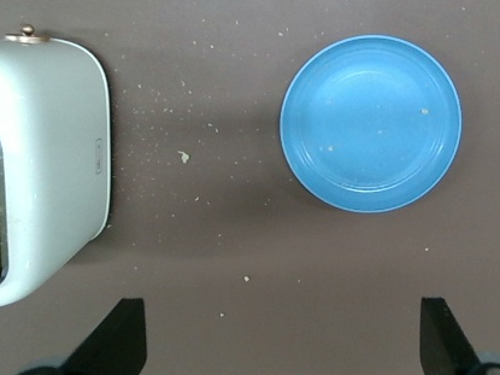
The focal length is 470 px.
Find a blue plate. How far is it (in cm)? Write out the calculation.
Position in the image: (370, 116)
Opposite edges: (281, 123), (460, 123)
Apparent size = 460 - 281 = 179 px
Physical size ≈ 19.8 cm
Distance = focal length * physical size / apparent size = 470 * 19.8 / 179 = 52.0 cm
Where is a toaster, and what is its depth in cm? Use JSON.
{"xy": [33, 89], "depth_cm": 37.2}
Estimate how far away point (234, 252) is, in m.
0.561
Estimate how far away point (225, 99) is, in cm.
52.2
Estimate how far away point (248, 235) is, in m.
0.557
